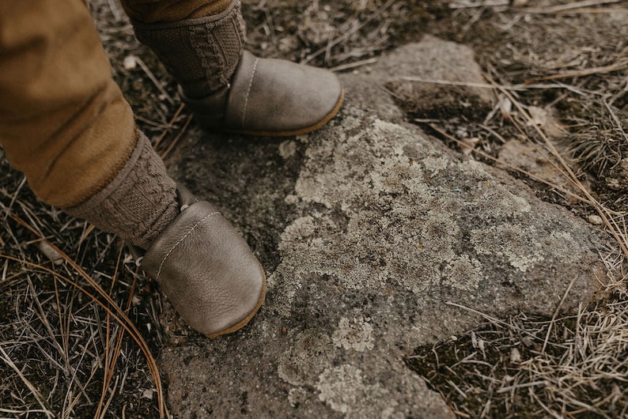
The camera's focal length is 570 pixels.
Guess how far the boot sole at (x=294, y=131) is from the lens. 18.8 in
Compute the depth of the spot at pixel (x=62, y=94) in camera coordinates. 12.4 in
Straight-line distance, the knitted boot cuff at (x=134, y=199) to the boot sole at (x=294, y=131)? 6.1 in
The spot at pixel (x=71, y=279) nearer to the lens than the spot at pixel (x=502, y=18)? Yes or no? Yes
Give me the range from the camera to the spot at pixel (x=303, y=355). 15.8 in
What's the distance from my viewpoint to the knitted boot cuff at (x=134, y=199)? 14.7 in
